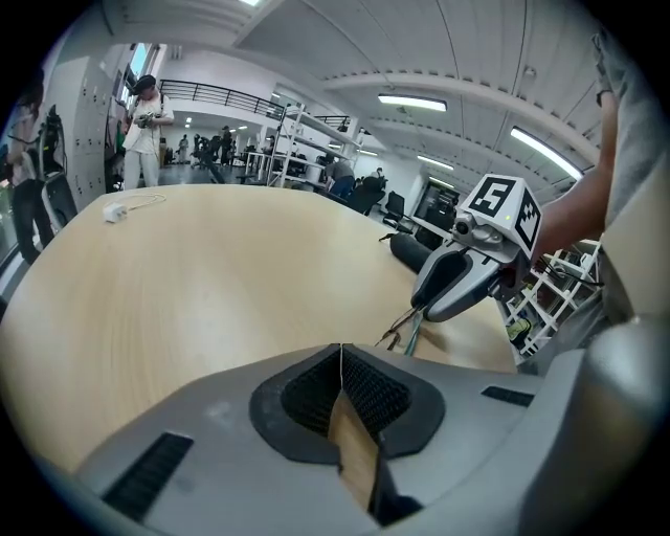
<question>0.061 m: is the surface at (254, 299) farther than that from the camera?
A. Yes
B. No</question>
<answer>A.</answer>
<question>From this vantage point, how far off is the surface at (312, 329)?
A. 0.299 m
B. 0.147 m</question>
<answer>B.</answer>
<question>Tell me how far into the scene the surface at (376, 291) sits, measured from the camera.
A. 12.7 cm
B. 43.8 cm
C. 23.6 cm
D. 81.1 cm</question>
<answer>C.</answer>
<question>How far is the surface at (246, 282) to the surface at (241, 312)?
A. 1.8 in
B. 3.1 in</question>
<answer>A.</answer>
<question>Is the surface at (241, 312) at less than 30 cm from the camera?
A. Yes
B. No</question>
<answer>A.</answer>
